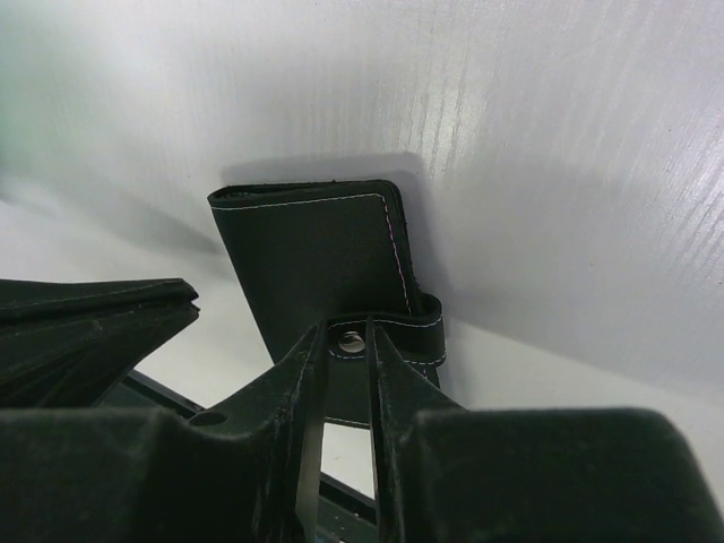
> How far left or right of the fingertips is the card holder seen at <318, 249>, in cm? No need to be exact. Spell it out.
left: one centimetre
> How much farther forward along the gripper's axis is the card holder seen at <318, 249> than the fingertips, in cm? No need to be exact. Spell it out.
two centimetres
